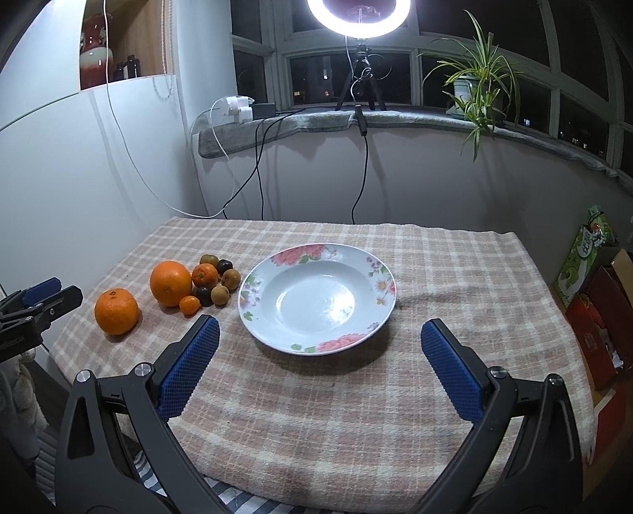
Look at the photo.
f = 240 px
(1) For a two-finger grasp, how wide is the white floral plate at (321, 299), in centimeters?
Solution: Roughly 17.1cm.
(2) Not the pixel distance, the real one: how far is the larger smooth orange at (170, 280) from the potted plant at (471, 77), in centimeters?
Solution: Roughly 69.4cm.
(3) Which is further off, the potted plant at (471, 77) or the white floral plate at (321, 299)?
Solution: The potted plant.
